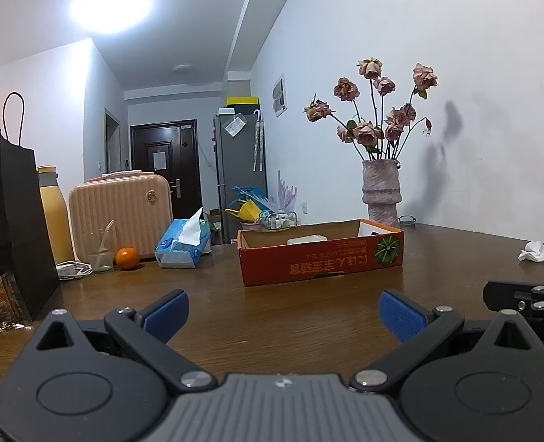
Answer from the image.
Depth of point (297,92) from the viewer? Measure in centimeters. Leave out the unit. 224.0
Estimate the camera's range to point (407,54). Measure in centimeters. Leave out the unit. 96.5
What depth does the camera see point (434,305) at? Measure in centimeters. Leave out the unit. 37.0
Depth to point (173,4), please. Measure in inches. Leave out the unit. 86.9
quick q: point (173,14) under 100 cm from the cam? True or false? False.
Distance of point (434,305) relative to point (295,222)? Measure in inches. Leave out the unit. 84.7
